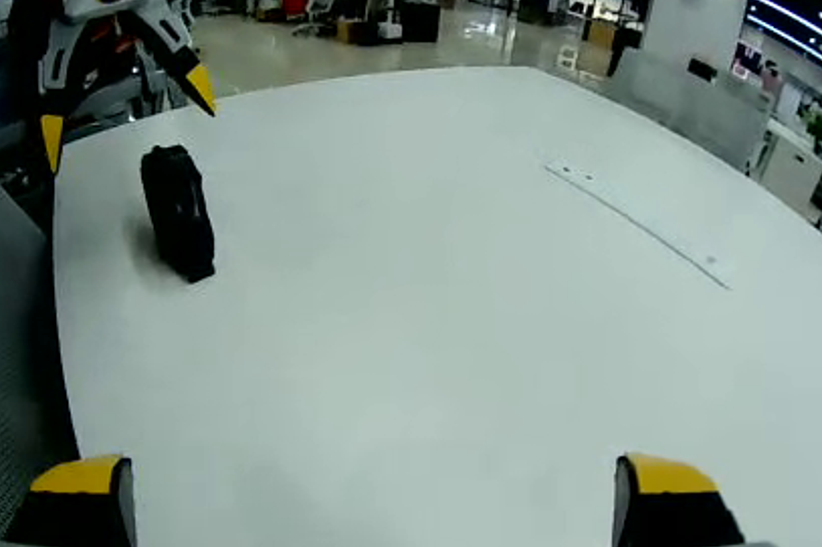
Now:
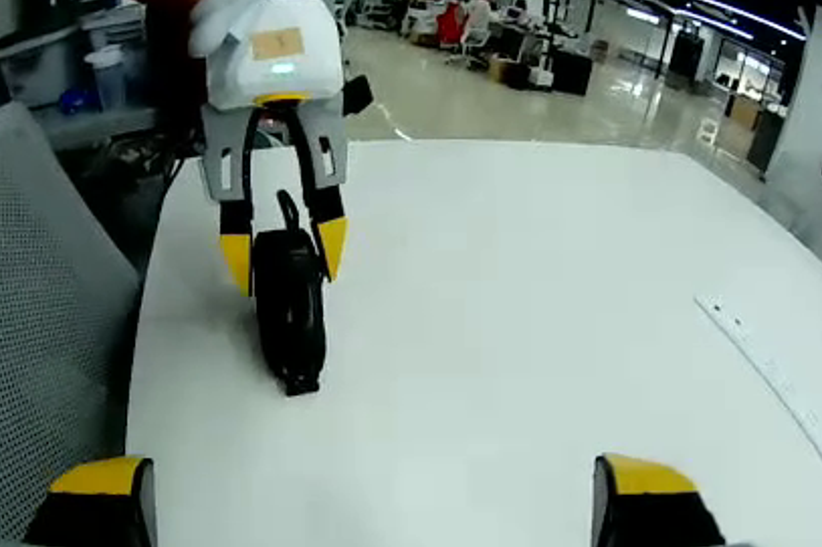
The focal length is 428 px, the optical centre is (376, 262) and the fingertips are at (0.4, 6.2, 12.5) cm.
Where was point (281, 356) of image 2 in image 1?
[177, 250]
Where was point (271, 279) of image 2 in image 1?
[158, 184]
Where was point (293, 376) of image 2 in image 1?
[191, 267]
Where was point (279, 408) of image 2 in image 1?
[182, 296]
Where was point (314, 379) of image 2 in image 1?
[209, 265]
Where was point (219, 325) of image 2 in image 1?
[121, 245]
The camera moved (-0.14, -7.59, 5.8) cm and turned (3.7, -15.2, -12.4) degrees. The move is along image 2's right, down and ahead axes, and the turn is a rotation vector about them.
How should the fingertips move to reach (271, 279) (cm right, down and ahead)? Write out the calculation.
Same point in image 1: (158, 184)
Lens distortion: too large to triangulate
Depth ≈ 27.0 cm
Right of the camera = (x − centre x) × depth ÷ focal length = (271 − 376) × 27.0 ÷ 428 = -6.6 cm
Down from the camera = (y − centre y) × depth ÷ focal length = (279 − 262) × 27.0 ÷ 428 = 1.1 cm
From the fingertips = (right, down, depth) − fingertips = (-6.6, 1.1, 27.0) − (0.4, 6.2, 12.5) = (-7.0, -5.1, 14.5) cm
Between the fingers? no
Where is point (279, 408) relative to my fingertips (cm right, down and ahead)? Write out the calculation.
Same point in image 1: (182, 296)
Lens distortion: too large to triangulate
Depth ≈ 27.2 cm
Right of the camera ≈ -6.5 cm
Down from the camera ≈ 9.9 cm
From the fingertips = (right, down, depth) − fingertips = (-6.5, 9.9, 27.2) − (0.4, 6.2, 12.5) = (-6.9, 3.7, 14.7) cm
Between the fingers? no
